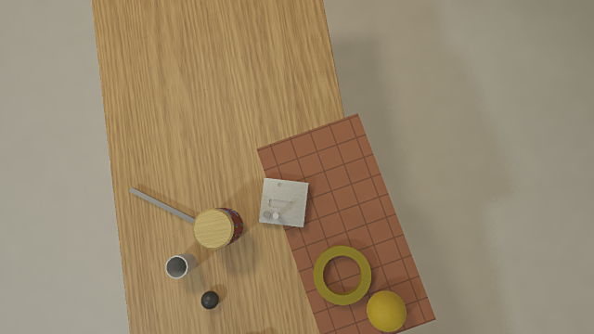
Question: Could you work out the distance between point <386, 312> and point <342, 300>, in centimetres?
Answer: 9.0 cm.

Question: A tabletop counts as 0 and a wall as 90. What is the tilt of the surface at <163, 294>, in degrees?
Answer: 0°.

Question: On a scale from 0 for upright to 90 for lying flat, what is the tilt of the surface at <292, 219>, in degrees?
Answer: 90°.

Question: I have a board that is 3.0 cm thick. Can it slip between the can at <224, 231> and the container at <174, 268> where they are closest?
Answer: Yes.

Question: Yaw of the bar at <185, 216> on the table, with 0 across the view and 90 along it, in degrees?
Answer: 26°.

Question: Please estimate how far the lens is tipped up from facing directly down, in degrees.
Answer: 6°.

